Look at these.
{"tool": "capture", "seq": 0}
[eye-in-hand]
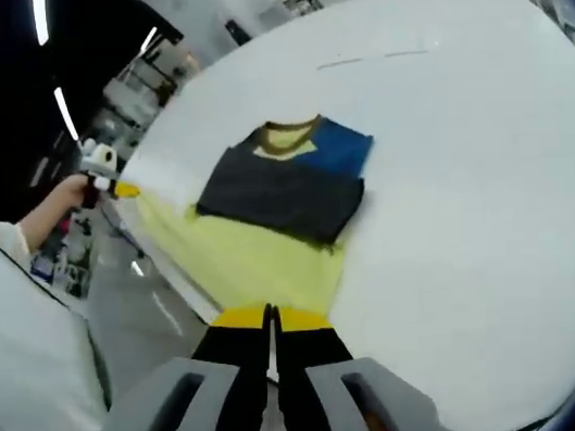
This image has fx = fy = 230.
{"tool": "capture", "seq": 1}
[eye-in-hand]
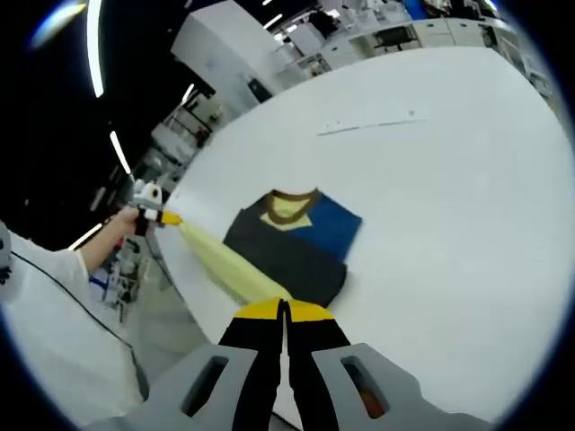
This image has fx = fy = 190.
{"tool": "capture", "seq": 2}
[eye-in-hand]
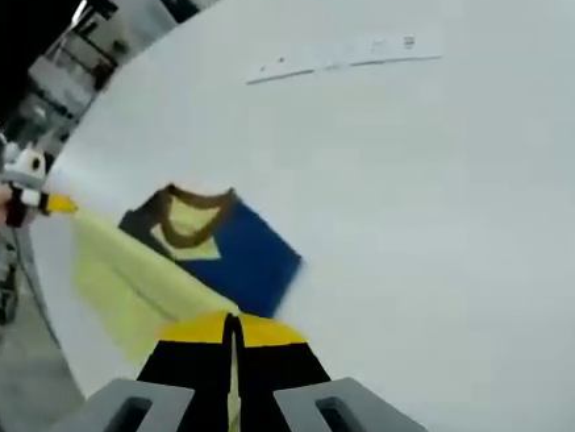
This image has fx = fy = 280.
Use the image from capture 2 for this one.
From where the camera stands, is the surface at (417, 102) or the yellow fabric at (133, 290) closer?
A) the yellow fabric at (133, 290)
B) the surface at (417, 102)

B

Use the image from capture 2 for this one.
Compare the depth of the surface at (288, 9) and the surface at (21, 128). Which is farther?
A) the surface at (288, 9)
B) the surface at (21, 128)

B

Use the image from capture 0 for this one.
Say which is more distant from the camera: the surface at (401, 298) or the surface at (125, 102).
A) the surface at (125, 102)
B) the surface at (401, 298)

A

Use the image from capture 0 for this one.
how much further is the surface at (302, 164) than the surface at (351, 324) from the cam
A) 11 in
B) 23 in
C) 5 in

C

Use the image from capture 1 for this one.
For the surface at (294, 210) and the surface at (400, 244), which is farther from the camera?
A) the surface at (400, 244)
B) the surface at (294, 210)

B

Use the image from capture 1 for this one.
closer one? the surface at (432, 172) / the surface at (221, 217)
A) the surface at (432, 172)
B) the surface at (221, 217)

A

